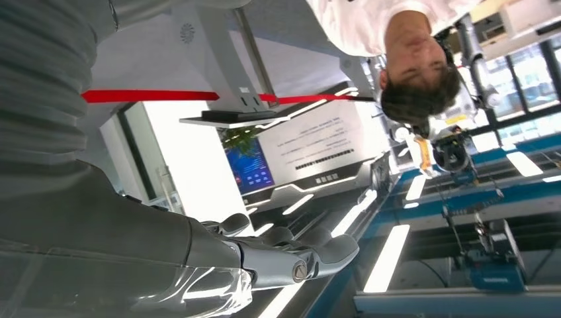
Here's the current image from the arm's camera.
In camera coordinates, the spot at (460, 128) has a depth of 180 centimetres.
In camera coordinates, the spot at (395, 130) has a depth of 182 centimetres.
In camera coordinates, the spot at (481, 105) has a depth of 186 centimetres.
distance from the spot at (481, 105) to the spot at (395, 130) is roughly 60 centimetres
